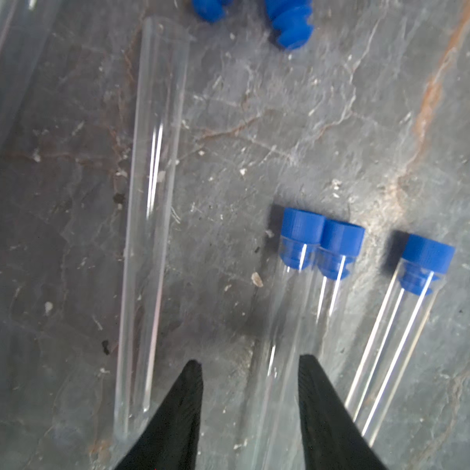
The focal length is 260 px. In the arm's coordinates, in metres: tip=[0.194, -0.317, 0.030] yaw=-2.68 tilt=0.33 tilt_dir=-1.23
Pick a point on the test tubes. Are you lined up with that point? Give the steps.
Test tubes: pixel (283, 325)
Where the gripper would land: (246, 347)
Error right in the picture ≈ 0.017 m
Error up in the picture ≈ 0.009 m
Picture right, in the arm's axes = (cos(yaw), sin(yaw)) = (cos(-2.68), sin(-2.68)) = (-0.895, -0.445)
Picture up, in the arm's axes = (-sin(yaw), cos(yaw)) = (0.445, -0.895)
Move = error right × picture right + error up × picture up = 0.017 × (-0.895, -0.445) + 0.009 × (0.445, -0.895) = (-0.011, -0.016) m
Target = tip + move = (0.194, -0.317) + (-0.011, -0.016) = (0.183, -0.333) m
Length of the move = √((-0.011)² + (-0.016)²) = 0.019 m
Lined up (within 0.02 m)? 0.019 < 0.02, so yes
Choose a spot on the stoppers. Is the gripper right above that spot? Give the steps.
Stoppers: pixel (300, 231)
Where the gripper would land: (246, 347)
Error right in the picture ≈ 0.020 m
Error up in the picture ≈ 0.048 m
Picture right, in the arm's axes = (cos(yaw), sin(yaw)) = (cos(-2.68), sin(-2.68)) = (-0.895, -0.445)
Picture up, in the arm's axes = (-sin(yaw), cos(yaw)) = (0.445, -0.895)
Move = error right × picture right + error up × picture up = 0.020 × (-0.895, -0.445) + 0.048 × (0.445, -0.895) = (0.003, -0.052) m
Target = tip + move = (0.194, -0.317) + (0.003, -0.052) = (0.197, -0.369) m
Length of the move = √(0.003² + (-0.052)²) = 0.052 m
Lined up (within 0.02 m)? 0.052 ≥ 0.02, so no
